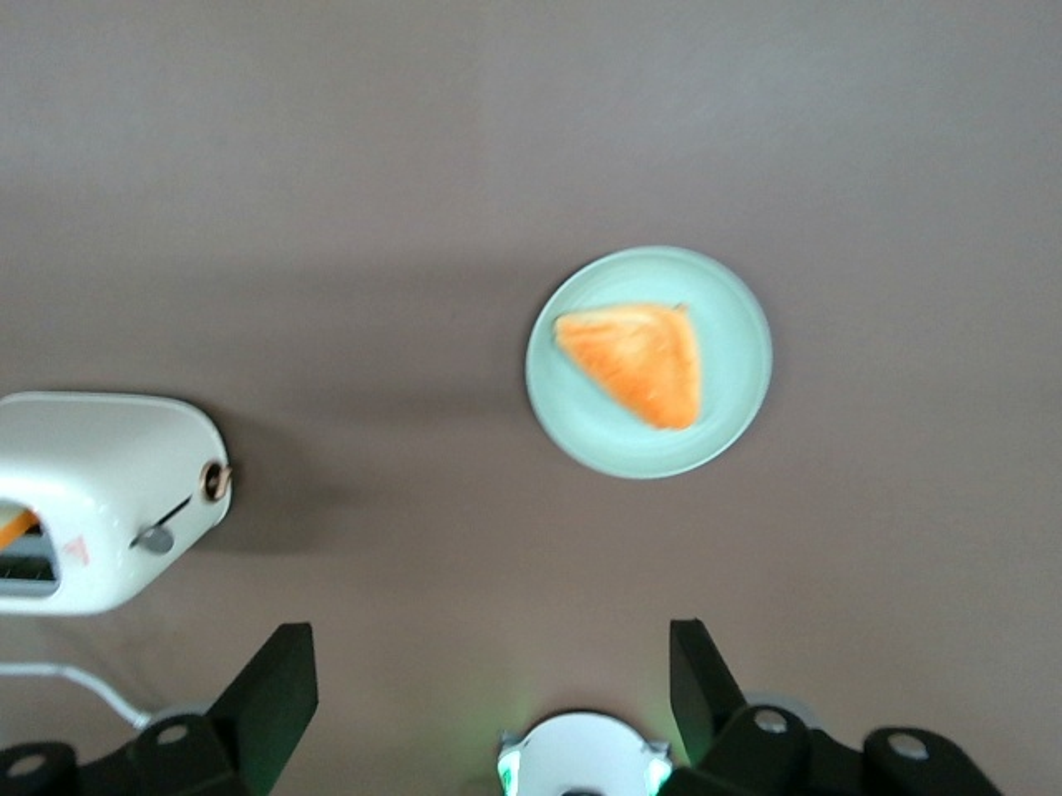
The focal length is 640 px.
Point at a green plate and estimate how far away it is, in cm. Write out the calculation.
Position in the image: (581, 418)
Edge pixels: (526, 363), (770, 363)
Size in the image = 770 - 526 = 244 px
Real size ≈ 20.4 cm
Distance = focal length · real size / size in the image = 640 · 20.4 / 244 = 53.5 cm
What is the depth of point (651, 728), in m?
0.686
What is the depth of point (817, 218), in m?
0.505
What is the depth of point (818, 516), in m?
0.591
